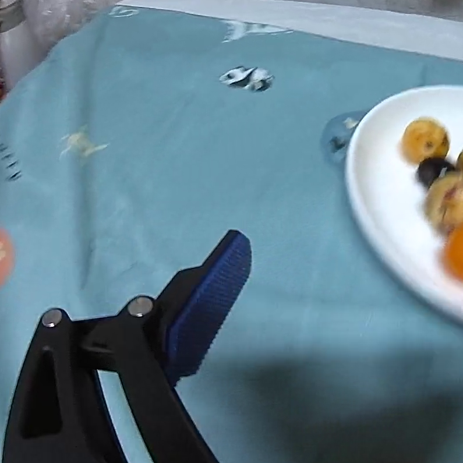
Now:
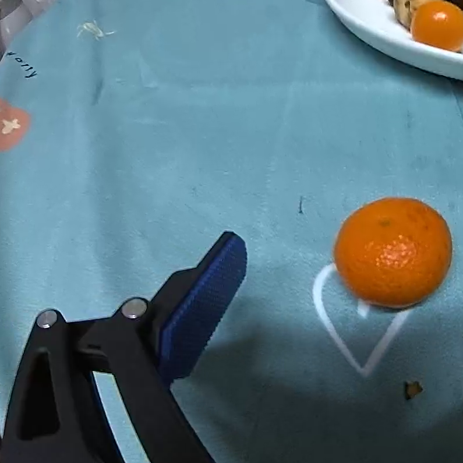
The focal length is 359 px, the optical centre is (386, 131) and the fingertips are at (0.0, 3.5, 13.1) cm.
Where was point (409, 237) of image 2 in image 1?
out of view
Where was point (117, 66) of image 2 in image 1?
[108, 213]
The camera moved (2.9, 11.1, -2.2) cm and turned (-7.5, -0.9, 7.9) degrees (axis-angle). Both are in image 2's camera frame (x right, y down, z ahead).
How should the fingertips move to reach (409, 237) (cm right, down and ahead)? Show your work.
Match in image 1: out of view, so can't triangulate
Estimated depth ≈ 12.0 cm
Right of the camera = (x − centre x) × depth / focal length = (409 − 386) × 12.0 / 359 = 0.8 cm
Down from the camera = (y − centre y) × depth / focal length = (237 − 131) × 12.0 / 359 = 3.5 cm
From the fingertips = (right, down, depth) − fingertips = (0.8, 3.5, 12.0) − (0.0, 3.5, 13.1) = (0.8, 0.0, -1.1) cm
Is that point where the fingertips would close? yes
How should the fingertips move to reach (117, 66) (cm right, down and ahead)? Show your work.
Match in image 1: (108, 213)
Lens distortion: too large to triangulate
Estimated depth ≈ 22.1 cm
Right of the camera ≈ -21.2 cm
Down from the camera ≈ -5.2 cm
From the fingertips = (right, down, depth) − fingertips = (-21.2, -5.2, 22.1) − (0.0, 3.5, 13.1) = (-21.2, -8.7, 9.0) cm
Is that point where the fingertips would close? no
